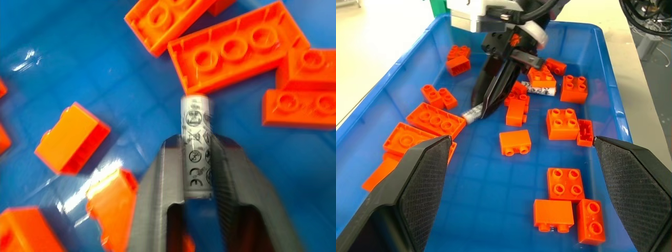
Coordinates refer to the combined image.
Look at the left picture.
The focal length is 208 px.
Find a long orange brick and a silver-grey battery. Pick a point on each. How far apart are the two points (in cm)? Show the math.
Long orange brick: pixel (239, 50), depth ≈ 10.5 cm
Silver-grey battery: pixel (195, 142), depth ≈ 9.1 cm
Difference in the image plane ≈ 5.2 cm
Depth difference = 10.5 − 9.1 = 1.4 cm
Straight-line distance = √(difference in the image plane² + depth difference²) = √(5.2² + 1.4²) = 5.4 cm
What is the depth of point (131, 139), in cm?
11.5
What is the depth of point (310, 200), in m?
0.093
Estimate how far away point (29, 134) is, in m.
0.126
